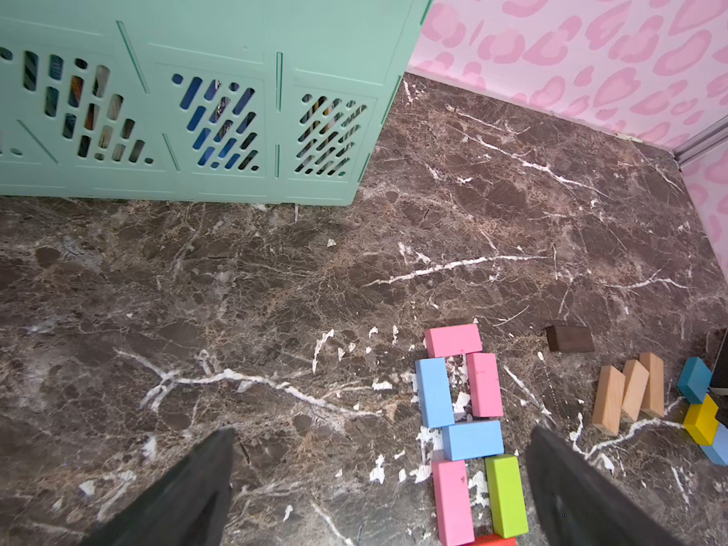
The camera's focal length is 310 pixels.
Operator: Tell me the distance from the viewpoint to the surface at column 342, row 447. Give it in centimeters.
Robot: 27.7
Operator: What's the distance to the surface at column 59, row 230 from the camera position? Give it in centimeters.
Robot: 27.8
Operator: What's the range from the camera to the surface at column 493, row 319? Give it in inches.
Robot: 14.3
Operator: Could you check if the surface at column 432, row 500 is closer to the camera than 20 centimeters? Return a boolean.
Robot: False
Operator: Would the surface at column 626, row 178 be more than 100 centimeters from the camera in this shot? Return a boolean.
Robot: False
